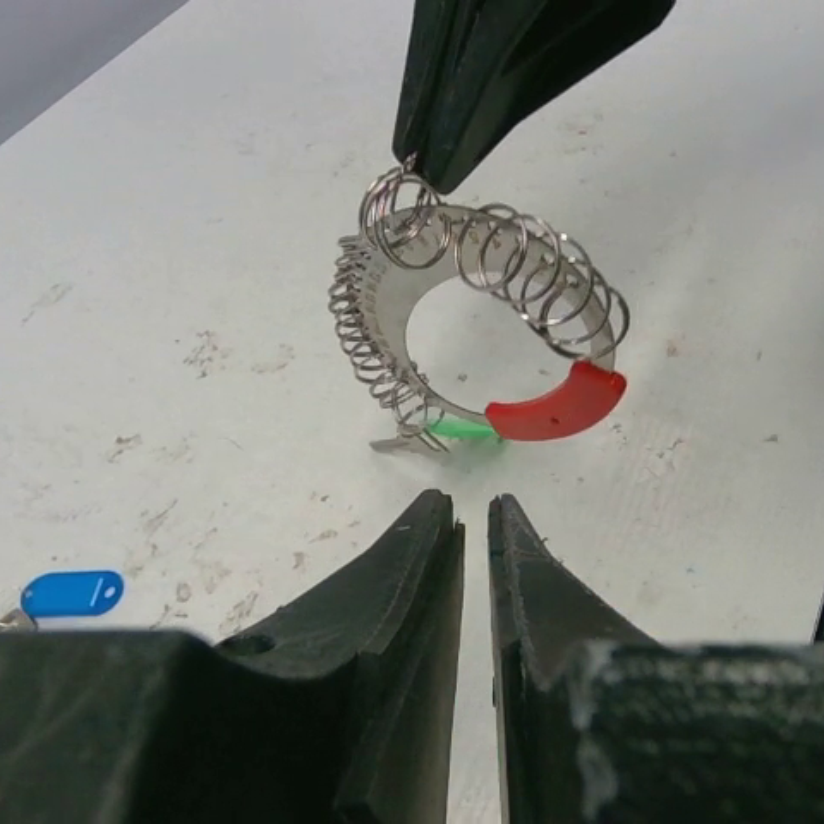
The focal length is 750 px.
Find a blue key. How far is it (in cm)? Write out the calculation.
Location: (62, 593)
Edges: (20, 597), (122, 591)
Size in the image = √((122 − 20)² + (597 − 591)²) = 102 px
True size ≈ 4.9 cm
Depth = focal length × true size / size in the image = 750 × 4.9 / 102 = 36.0 cm
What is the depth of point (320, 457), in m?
0.375
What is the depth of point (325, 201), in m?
0.504
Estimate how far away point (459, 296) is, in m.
0.429
